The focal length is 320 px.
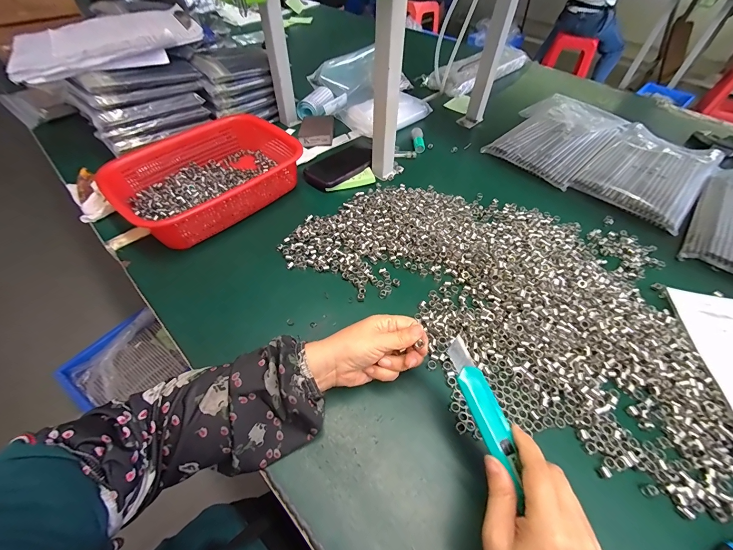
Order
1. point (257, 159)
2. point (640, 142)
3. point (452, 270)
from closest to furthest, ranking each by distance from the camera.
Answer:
point (452, 270) < point (257, 159) < point (640, 142)

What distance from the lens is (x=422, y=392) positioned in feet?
1.17

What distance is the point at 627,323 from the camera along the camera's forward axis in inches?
15.72

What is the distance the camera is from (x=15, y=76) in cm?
49.9

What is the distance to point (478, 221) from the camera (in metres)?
0.53

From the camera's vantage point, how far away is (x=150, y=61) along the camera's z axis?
1.864 feet

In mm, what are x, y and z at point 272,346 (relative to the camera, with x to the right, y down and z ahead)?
(-94, 71, 316)

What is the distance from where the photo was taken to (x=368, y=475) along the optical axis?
307 millimetres

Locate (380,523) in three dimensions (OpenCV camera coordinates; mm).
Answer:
(12, 224, 285)

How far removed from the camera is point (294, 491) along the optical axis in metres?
0.30

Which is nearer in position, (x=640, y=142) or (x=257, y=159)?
(x=257, y=159)

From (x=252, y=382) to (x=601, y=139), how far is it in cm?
84.8

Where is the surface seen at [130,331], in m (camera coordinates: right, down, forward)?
(-0.762, 0.183, 1.016)

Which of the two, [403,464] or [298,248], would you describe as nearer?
[403,464]

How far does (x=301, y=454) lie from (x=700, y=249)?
664mm

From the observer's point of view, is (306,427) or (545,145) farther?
(545,145)

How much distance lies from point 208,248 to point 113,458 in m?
0.33

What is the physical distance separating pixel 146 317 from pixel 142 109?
0.72 m

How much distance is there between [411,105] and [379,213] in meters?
0.37

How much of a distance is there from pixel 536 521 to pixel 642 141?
2.719ft

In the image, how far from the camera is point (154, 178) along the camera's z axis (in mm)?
564

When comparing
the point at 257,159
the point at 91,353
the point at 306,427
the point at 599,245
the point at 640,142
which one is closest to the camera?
the point at 306,427

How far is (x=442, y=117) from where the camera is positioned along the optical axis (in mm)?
803
